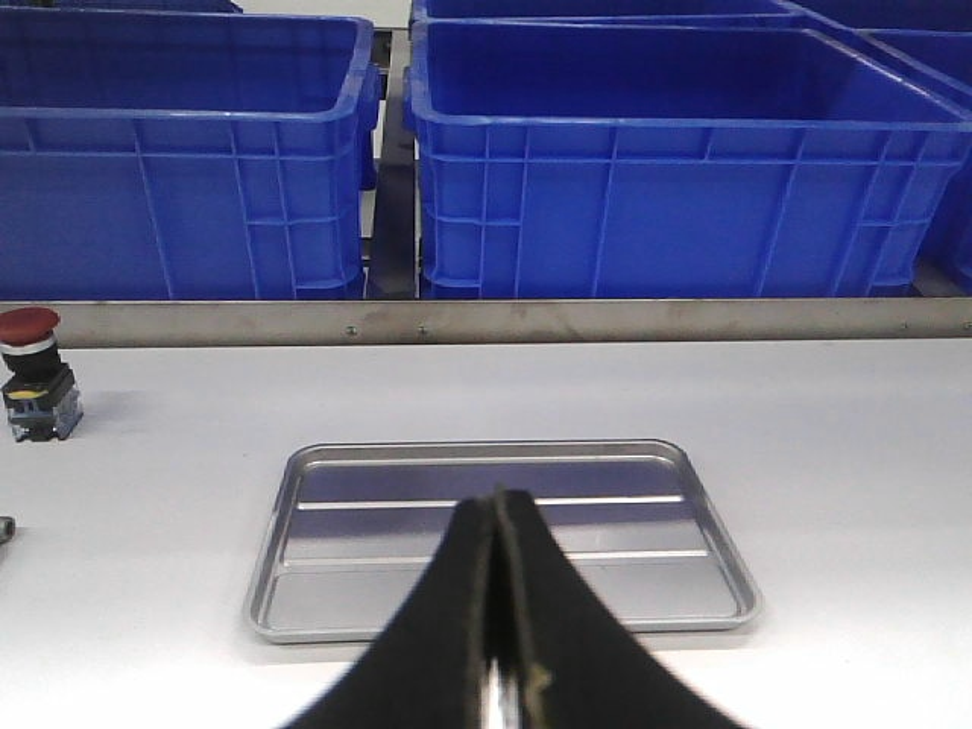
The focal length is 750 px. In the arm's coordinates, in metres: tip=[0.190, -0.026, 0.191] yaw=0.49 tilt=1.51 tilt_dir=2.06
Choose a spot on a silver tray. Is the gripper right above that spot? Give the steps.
Silver tray: at (362, 512)
Where the gripper would land: below the picture
Gap right in the picture ≈ -0.066 m
Gap up in the picture ≈ 0.242 m
Picture right, in the arm's axes = (cos(yaw), sin(yaw)) = (cos(0.49), sin(0.49)) = (0.882, 0.471)
Picture up, in the arm's axes = (-sin(yaw), cos(yaw)) = (-0.471, 0.882)
Move = gap right × picture right + gap up × picture up = -0.066 × (0.882, 0.471) + 0.242 × (-0.471, 0.882) = (-0.172, 0.182) m
Target = tip + move = (0.190, -0.026) + (-0.172, 0.182) = (0.018, 0.156) m
Length of the move = √((-0.172)² + 0.182²) = 0.250 m
Lined up (within 0.02 m)? 0.250 ≥ 0.02, so no
